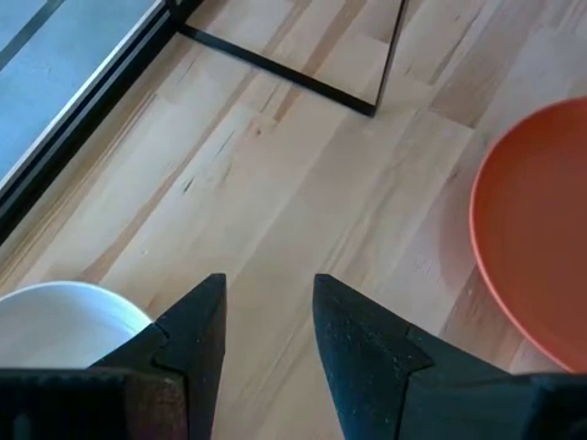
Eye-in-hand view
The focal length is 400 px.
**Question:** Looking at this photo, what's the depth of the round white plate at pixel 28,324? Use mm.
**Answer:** 307 millimetres.

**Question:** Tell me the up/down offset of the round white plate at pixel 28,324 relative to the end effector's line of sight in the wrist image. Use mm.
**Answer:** 124 millimetres down.

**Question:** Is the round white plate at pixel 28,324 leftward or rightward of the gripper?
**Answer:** Left.

